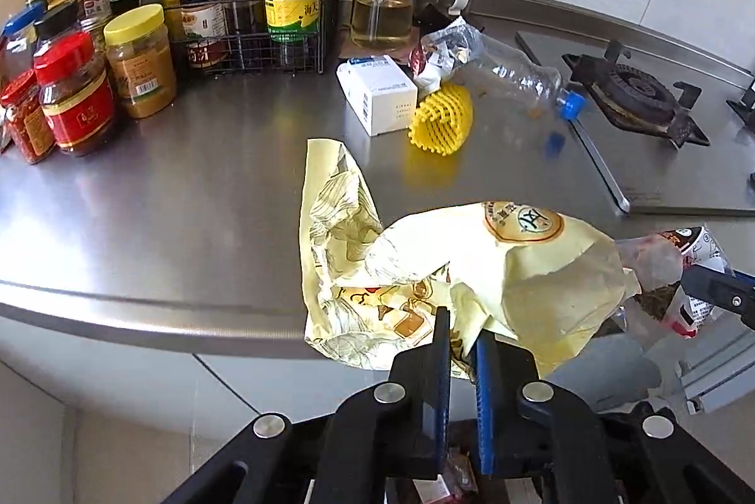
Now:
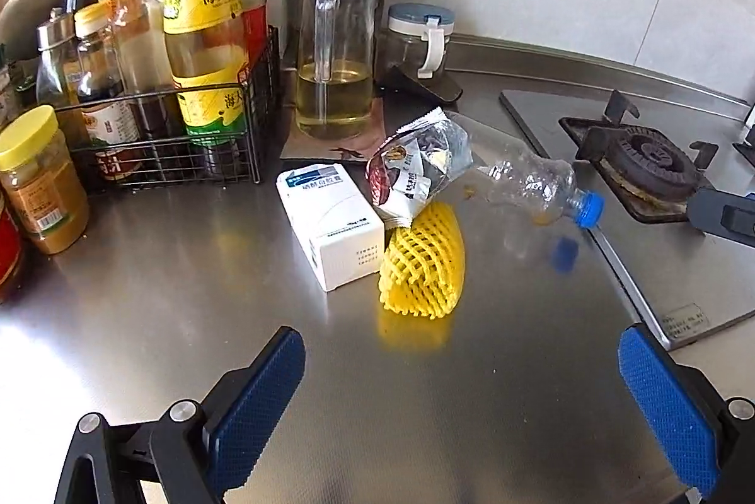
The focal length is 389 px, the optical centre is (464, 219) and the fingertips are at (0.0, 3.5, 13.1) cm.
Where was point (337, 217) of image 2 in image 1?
[385, 81]
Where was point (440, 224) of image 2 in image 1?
[457, 95]
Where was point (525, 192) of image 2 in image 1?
[521, 87]
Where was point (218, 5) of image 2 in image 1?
out of view
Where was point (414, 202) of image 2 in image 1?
[441, 71]
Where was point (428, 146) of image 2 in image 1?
[454, 47]
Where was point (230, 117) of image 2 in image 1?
[307, 21]
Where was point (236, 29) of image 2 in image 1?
out of view
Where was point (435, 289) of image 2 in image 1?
[448, 128]
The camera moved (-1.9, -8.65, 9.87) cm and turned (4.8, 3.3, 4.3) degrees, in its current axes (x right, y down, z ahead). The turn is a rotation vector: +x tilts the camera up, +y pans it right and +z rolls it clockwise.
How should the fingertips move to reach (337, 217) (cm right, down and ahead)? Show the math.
In image 1: (385, 81)
Lens distortion: too large to triangulate
Estimated depth ≈ 22.8 cm
Right of the camera ≈ -7.7 cm
Down from the camera ≈ -0.1 cm
From the fingertips = (right, down, depth) - fingertips = (-7.7, -0.1, 22.8) - (0.0, 3.5, 13.1) = (-7.7, -3.6, 9.7) cm
If I closed now, would that point be between the fingertips? no
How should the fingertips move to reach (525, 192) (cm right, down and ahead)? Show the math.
In image 1: (521, 87)
Lens distortion: too large to triangulate
Estimated depth ≈ 30.5 cm
Right of the camera = (x - centre x) × depth / focal length = (525 - 464) × 30.5 / 389 = 4.8 cm
Down from the camera = (y - centre y) × depth / focal length = (192 - 219) × 30.5 / 389 = -2.1 cm
From the fingertips = (right, down, depth) - fingertips = (4.8, -2.1, 30.5) - (0.0, 3.5, 13.1) = (4.8, -5.6, 17.4) cm
If I closed now, would that point be between the fingertips? no
